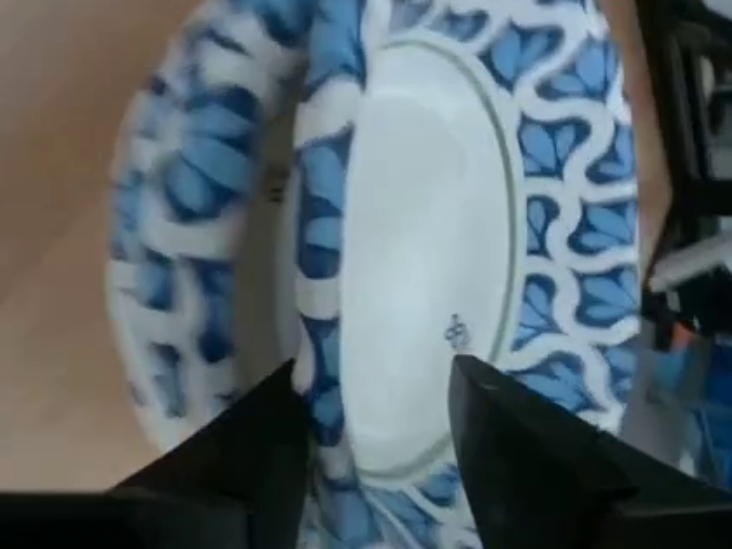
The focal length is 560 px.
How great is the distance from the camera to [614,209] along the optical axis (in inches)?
8.57

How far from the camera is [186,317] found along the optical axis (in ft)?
0.325

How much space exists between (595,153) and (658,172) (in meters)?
0.431

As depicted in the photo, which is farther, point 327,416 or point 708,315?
point 708,315

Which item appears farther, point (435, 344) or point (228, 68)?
point (435, 344)

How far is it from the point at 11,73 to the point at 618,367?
0.710 ft

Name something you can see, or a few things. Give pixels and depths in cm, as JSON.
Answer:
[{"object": "top bowl", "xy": [432, 218], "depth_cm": 18.6}]

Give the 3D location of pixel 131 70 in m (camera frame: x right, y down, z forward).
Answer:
(-0.070, -0.061, 0.161)

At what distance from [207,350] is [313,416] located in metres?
0.025

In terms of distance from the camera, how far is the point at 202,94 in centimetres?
9.8

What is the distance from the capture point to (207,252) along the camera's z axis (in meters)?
0.098

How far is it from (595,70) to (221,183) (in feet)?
0.488

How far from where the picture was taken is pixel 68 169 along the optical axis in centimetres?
15.1

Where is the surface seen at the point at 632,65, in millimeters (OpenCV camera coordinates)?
(221, -175, 484)

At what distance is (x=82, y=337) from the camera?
0.528 ft

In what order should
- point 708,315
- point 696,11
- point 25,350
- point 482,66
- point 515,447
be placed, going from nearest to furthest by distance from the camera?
point 515,447 → point 25,350 → point 482,66 → point 696,11 → point 708,315

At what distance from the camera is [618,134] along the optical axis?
20.7 cm

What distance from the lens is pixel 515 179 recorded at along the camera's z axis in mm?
209
